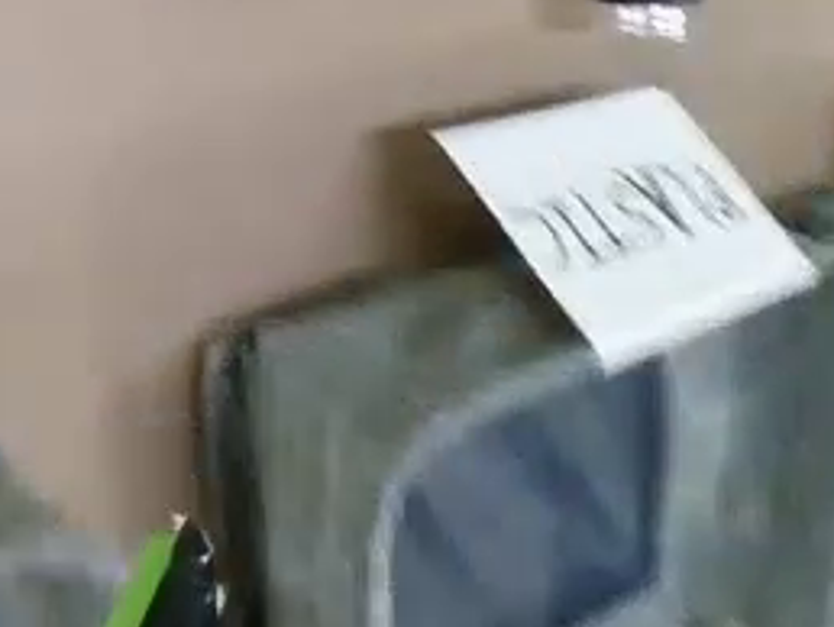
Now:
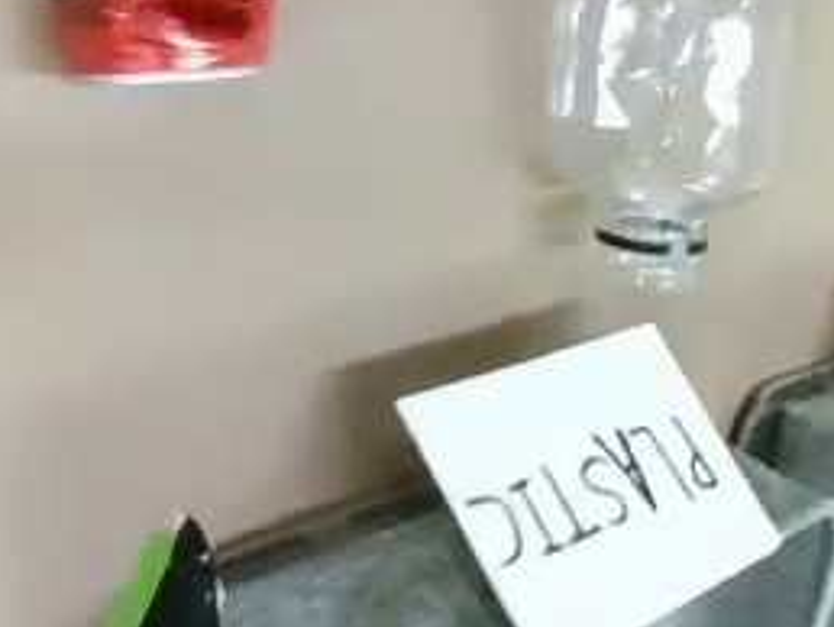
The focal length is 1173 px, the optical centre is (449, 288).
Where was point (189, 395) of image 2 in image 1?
[249, 145]
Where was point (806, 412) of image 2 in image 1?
[830, 209]
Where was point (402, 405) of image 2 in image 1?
[439, 136]
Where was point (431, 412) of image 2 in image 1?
[466, 141]
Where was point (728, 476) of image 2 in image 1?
[756, 215]
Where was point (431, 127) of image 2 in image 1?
out of view
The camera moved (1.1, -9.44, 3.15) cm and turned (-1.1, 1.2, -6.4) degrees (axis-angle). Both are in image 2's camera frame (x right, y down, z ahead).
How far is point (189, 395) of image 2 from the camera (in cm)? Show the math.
Match in image 1: (249, 145)
Lens distortion: small
With the camera's turn undone = (249, 145) rotated by (1.1, -1.2, 6.4) degrees = (242, 99)
Shift in y = 99 - 395 = -296 px
Pixels from centre = 99 - 288 = -189 px
Depth = (focal length · move down - pixels from centre · move ahead) / shift = (1173 · (-9.44) - (-189) · 3.15) / (-296) = (-11073.12 - (-595.35)) / (-296) = -10477.77 / (-296) = 35.4 cm
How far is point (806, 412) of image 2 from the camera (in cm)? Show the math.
Match in image 1: (830, 209)
Lens distortion: too large to triangulate
Depth ≈ 57.4 cm
